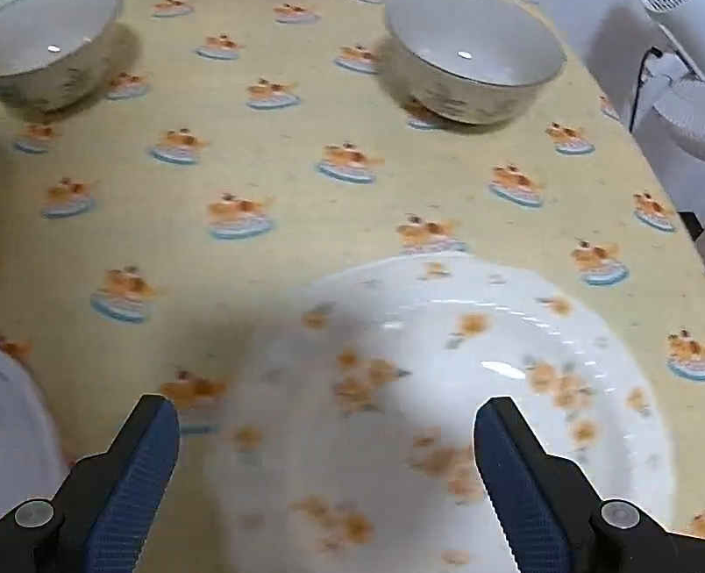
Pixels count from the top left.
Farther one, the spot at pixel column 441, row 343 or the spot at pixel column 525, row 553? The spot at pixel column 441, row 343 is the farther one.
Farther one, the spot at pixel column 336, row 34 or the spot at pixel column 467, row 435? The spot at pixel column 336, row 34 is the farther one.
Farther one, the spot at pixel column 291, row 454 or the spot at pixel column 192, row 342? The spot at pixel column 192, row 342 is the farther one.
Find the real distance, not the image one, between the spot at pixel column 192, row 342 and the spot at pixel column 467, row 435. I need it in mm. About 148 mm.
